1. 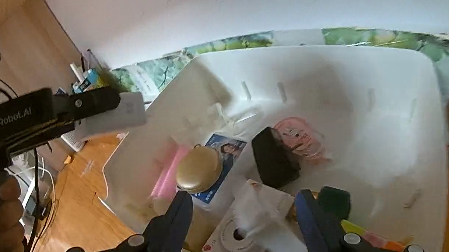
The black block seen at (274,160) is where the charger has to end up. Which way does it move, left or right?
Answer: right
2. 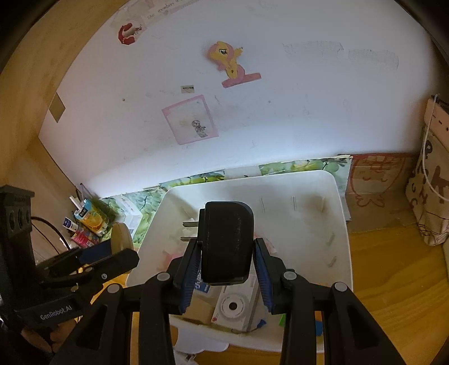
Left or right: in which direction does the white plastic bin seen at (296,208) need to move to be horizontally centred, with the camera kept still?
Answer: left
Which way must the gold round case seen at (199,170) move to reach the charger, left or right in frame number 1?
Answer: left
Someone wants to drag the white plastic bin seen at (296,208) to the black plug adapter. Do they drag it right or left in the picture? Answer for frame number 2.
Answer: left
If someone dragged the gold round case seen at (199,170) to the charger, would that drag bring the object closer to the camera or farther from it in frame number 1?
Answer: closer
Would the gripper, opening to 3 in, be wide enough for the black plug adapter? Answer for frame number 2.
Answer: yes
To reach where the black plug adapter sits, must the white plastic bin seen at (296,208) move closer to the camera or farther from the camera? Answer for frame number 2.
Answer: closer
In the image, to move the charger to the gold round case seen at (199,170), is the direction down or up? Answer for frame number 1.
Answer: down
